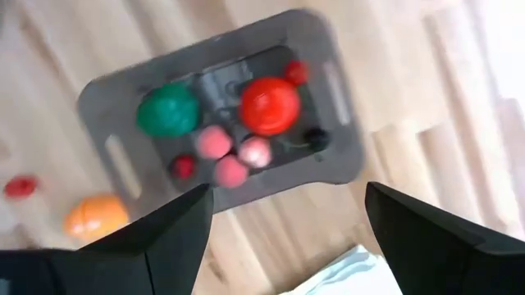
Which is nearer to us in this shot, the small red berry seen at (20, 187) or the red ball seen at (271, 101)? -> red ball
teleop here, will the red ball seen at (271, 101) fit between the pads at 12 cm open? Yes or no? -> Yes.
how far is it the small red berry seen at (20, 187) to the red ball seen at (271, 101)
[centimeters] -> 27.2
